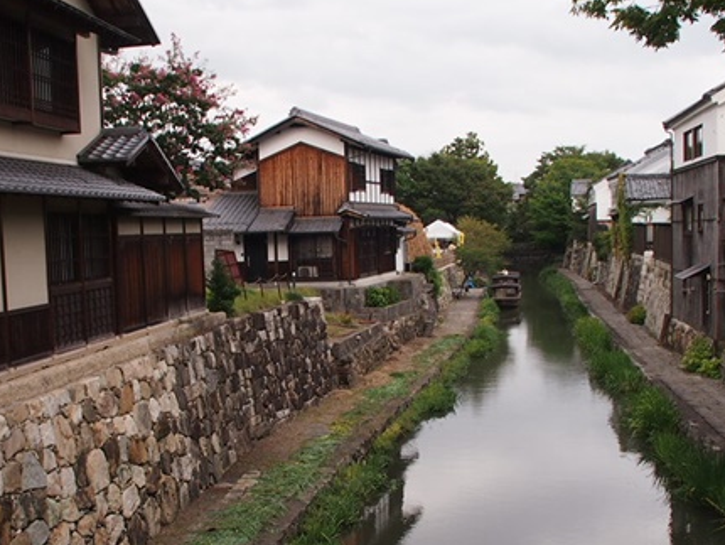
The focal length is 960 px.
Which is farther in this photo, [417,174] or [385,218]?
[417,174]

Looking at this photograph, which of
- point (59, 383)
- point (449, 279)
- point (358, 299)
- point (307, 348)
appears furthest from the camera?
point (449, 279)

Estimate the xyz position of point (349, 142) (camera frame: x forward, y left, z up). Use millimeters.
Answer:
(36032, 486, 4807)

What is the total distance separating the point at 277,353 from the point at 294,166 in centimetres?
1618

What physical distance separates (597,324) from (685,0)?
87.3 feet

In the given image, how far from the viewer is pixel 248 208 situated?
120 ft

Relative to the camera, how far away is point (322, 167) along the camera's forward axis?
35755 millimetres

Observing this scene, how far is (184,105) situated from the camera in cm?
2522

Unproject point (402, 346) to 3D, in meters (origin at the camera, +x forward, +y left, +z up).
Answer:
(33.24, -1.37, -2.60)

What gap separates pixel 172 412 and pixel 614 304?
34.0 m

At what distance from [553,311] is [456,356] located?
19644mm

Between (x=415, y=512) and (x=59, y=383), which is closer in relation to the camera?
(x=59, y=383)

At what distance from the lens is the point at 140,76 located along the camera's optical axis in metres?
24.8

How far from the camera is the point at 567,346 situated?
37.1 meters

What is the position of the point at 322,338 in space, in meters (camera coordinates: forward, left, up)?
(24.64, 1.03, -1.71)

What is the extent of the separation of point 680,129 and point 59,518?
81.0 feet

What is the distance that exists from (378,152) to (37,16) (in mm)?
27268

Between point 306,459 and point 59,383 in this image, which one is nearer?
point 59,383

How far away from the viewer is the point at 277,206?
1428 inches

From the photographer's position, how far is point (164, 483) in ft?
44.1

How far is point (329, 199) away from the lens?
117 ft

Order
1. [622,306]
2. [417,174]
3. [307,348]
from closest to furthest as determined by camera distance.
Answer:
[307,348] < [622,306] < [417,174]

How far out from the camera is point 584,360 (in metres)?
33.2
